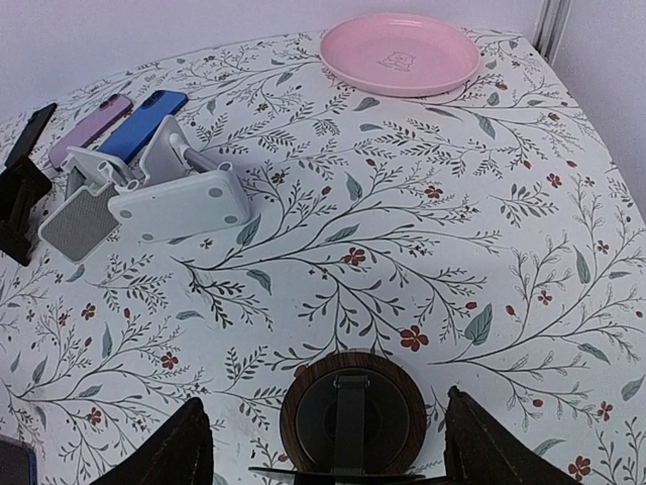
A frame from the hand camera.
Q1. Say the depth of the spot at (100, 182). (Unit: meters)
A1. It's about 0.323 meters away.

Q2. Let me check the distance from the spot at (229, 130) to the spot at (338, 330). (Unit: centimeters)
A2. That's roughly 24.5 centimeters.

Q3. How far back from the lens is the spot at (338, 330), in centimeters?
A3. 23.2 centimeters from the camera.

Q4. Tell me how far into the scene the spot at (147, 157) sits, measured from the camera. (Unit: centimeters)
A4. Close to 25.7 centimeters.

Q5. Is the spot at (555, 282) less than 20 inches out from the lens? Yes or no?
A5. Yes

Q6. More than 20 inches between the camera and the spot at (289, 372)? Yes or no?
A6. No

